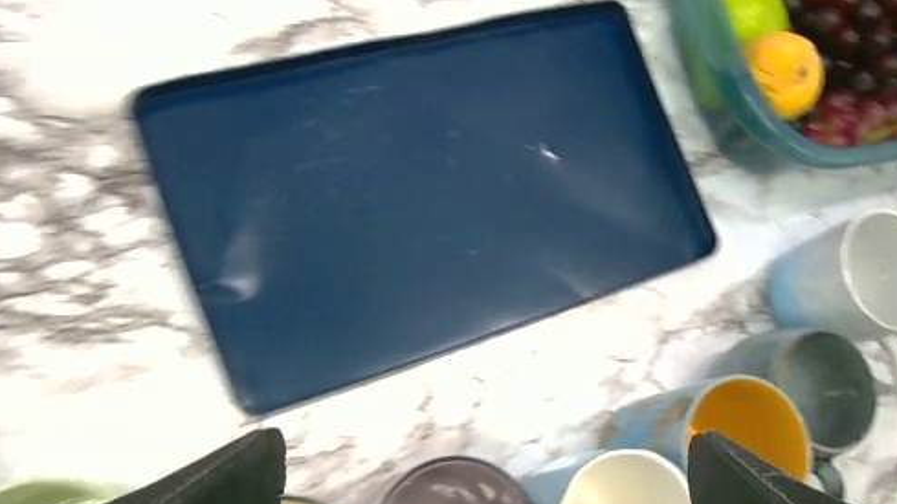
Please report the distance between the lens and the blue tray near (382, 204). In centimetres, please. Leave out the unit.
47.5
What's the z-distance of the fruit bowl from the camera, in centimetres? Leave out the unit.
49.0
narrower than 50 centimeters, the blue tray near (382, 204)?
yes
